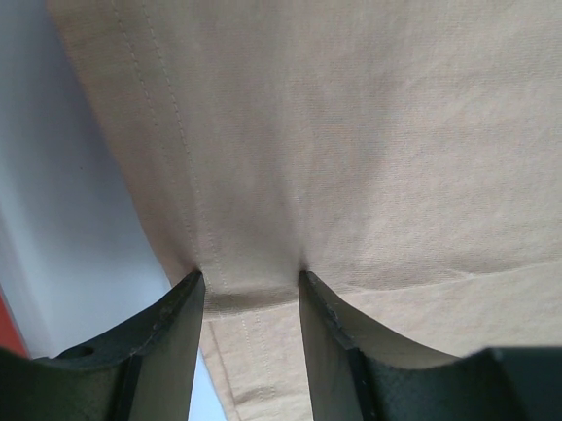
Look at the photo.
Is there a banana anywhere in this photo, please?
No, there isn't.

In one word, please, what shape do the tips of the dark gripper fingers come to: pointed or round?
Pointed

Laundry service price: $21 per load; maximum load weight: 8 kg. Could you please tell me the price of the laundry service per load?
The laundry service costs $21 per load.

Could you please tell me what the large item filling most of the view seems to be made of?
Woven or knitted fabric

Compute the distance between the fingertips and the large tan-beige cloth short-sleeved t-shirt at <357, 146>. Use centimetres. Answer in JSON.
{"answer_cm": 6.5}

